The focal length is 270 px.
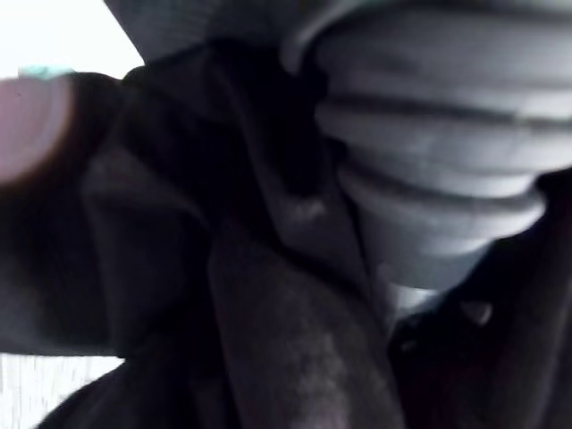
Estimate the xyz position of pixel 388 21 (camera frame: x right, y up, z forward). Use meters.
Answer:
(0.017, 0.036, 0.048)

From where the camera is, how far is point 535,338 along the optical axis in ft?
0.226

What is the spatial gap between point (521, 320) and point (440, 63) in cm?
7.0

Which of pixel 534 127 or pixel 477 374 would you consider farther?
pixel 477 374

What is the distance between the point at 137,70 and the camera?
80 millimetres

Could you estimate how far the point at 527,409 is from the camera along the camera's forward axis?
64mm

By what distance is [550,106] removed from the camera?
0.047 m

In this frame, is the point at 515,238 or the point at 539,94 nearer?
the point at 539,94

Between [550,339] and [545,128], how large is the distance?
2.20 inches

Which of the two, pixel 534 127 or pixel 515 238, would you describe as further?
pixel 515 238

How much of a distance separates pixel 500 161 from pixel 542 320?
50 mm

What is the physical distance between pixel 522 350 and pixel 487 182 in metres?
0.048

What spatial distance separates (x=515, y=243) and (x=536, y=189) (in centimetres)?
2.3

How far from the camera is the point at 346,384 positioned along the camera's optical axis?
0.199ft

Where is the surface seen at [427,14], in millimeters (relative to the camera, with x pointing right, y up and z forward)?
(23, 35, 45)

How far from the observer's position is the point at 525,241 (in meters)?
0.075

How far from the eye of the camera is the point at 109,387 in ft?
0.209

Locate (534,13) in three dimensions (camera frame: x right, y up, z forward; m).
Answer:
(0.039, 0.034, 0.043)

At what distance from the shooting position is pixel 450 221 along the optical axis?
57 millimetres

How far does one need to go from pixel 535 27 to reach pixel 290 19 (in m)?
0.043

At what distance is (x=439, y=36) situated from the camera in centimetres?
4.6
